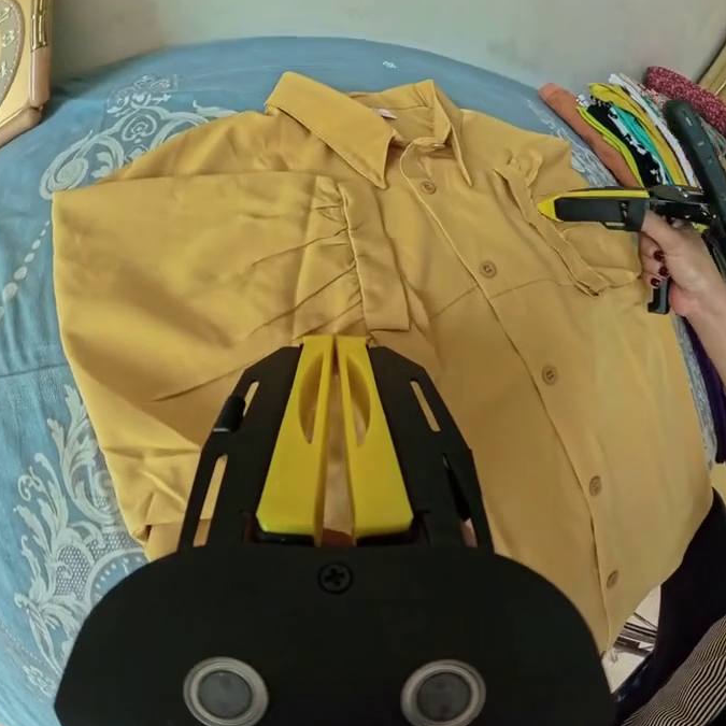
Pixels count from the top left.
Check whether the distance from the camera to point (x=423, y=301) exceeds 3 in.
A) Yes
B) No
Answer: A
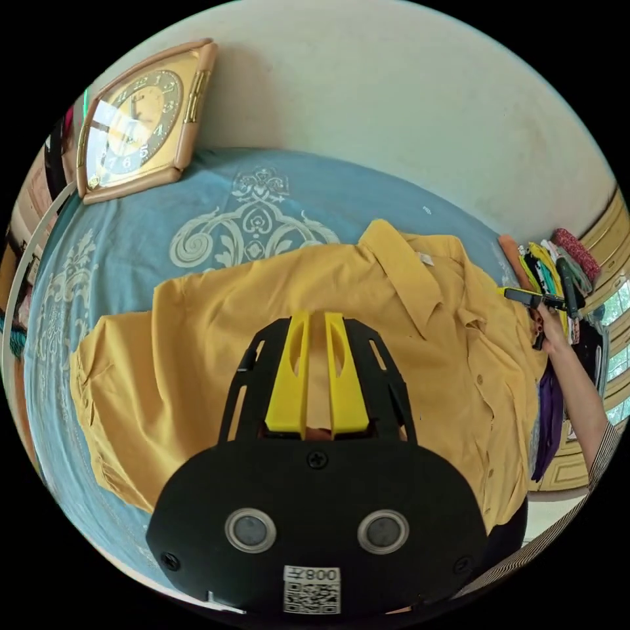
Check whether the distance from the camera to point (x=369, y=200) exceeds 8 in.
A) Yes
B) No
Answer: A
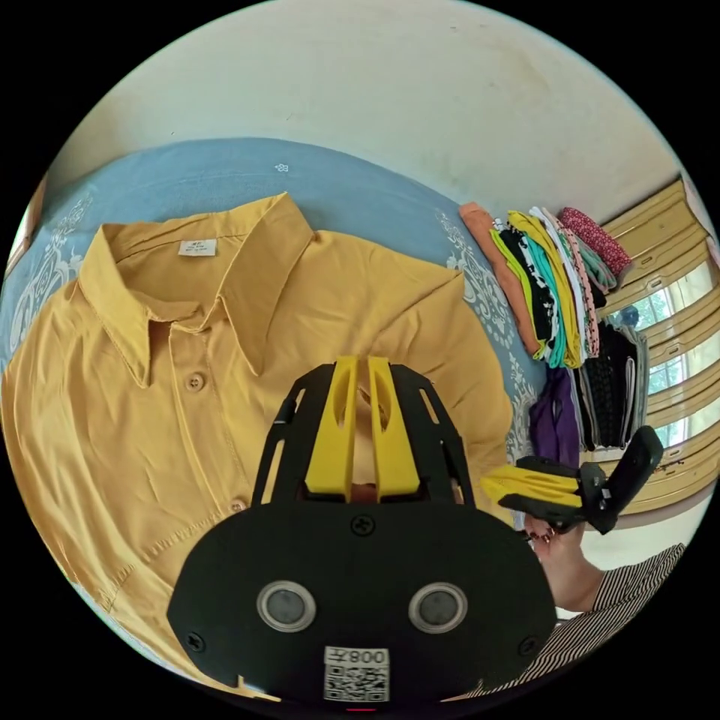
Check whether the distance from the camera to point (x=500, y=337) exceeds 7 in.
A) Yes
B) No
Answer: A
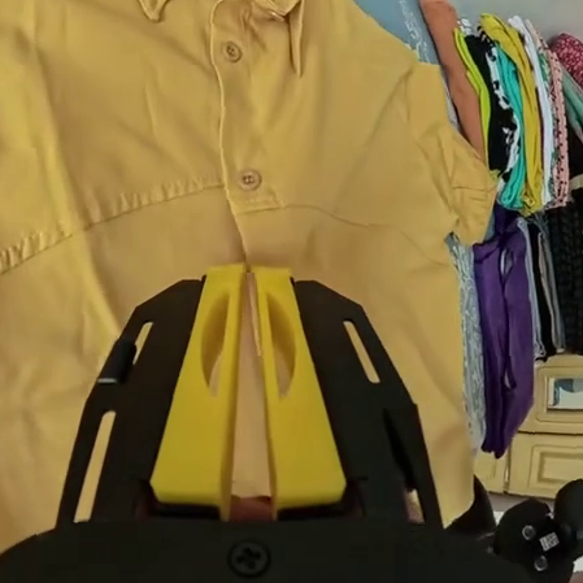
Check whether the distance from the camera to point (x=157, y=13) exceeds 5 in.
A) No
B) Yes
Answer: B
